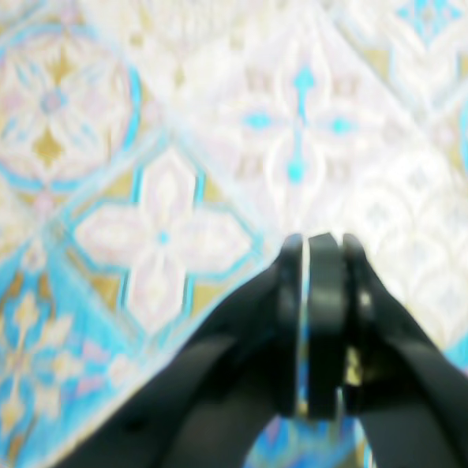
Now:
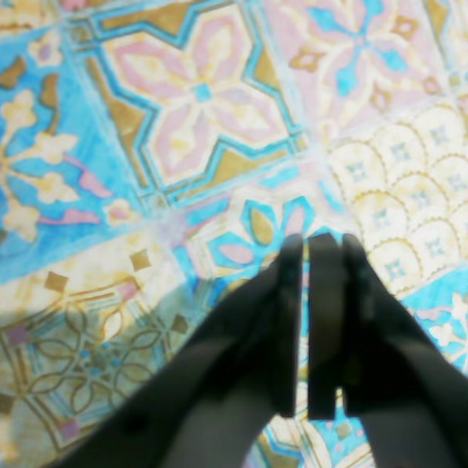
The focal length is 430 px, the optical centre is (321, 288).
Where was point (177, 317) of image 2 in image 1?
hidden
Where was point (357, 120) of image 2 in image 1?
[320, 201]
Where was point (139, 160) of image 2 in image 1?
[127, 317]
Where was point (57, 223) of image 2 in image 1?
[76, 394]
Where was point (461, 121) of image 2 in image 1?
[441, 154]
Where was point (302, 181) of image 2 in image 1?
hidden
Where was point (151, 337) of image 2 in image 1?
out of view
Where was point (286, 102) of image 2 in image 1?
[243, 214]
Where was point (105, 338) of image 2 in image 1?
out of view
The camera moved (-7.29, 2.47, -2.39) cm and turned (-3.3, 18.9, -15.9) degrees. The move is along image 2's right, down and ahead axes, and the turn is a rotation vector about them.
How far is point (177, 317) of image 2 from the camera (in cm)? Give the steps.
In image 1: hidden, so can't triangulate
Estimated depth ≈ 19.2 cm
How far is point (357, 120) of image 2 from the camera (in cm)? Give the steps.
In image 1: (320, 201)
Lens distortion: small
With the camera's turn undone = (320, 201) rotated by (3.3, -18.9, 15.9) degrees = (203, 153)
Shift in x = 203 - 357 = -154 px
Pixels from centre = 203 - 321 = -118 px
Depth = (focal length · move right - pixels from centre · move ahead) / shift = (430 · (-7.29) - (-118) · (-2.39)) / (-154) = (-3134.7 - 282.02) / (-154) = -3416.72 / (-154) = 22.2 cm
